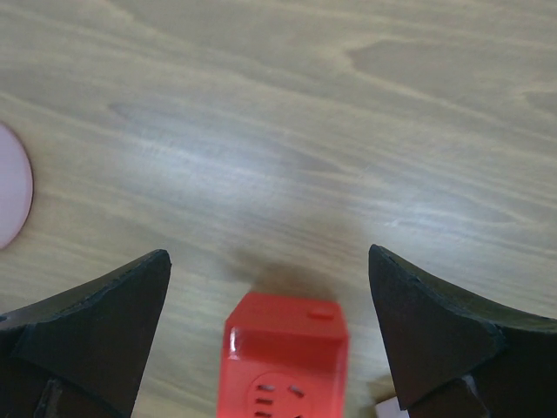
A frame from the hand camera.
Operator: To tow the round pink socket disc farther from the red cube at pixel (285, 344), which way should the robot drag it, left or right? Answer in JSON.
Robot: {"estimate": "left"}
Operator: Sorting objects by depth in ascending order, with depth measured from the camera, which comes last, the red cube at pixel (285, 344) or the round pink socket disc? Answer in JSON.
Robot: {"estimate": "the round pink socket disc"}
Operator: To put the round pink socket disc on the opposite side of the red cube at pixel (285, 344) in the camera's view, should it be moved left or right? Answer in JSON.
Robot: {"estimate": "right"}
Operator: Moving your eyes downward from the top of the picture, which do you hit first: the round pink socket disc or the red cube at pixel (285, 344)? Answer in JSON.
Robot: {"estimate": "the round pink socket disc"}
